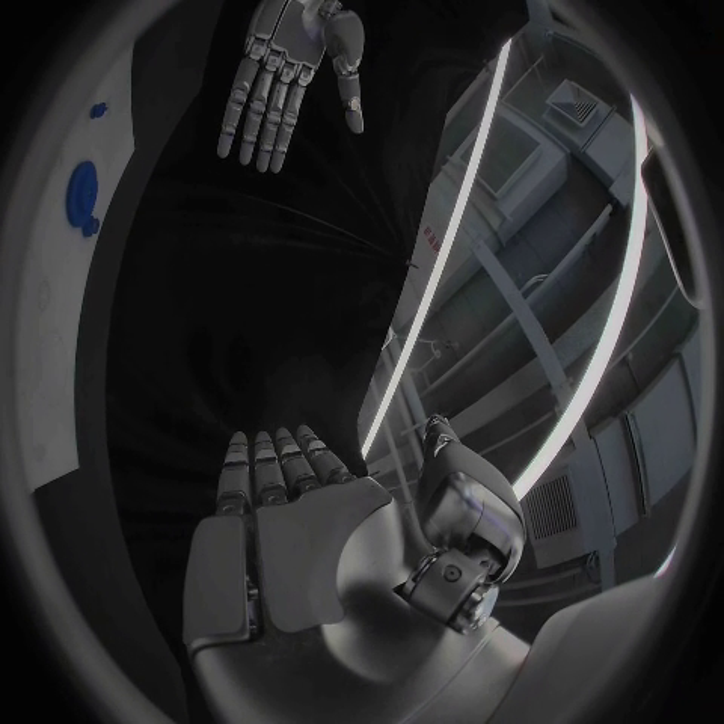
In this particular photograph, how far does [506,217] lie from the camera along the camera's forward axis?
1.55m

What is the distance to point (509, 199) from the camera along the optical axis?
4.850 feet

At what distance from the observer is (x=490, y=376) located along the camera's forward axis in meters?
2.25

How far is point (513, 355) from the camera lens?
201.9cm

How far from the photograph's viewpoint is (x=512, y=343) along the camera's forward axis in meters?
2.03

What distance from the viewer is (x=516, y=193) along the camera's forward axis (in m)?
1.40

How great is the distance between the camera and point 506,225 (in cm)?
161.3

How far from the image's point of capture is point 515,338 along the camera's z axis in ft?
6.55
